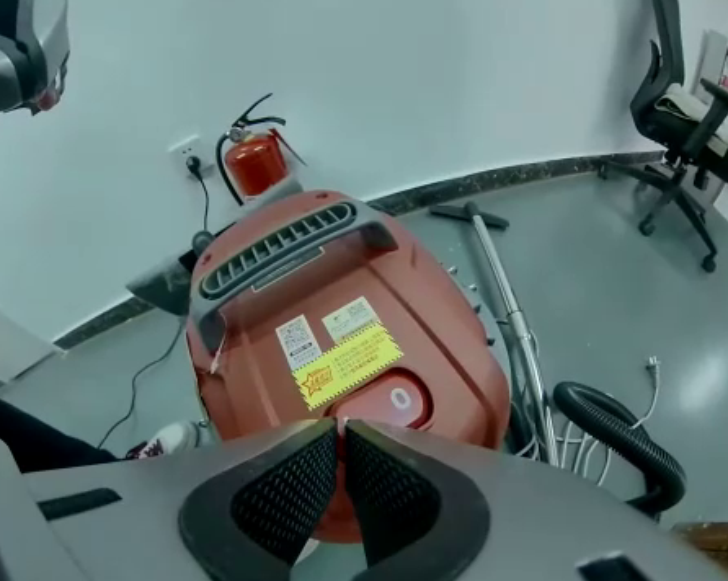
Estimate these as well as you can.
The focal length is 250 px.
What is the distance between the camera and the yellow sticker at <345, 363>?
Approximately 13.6cm.
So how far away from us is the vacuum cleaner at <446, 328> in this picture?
14.6cm.
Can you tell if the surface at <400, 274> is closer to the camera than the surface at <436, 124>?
Yes
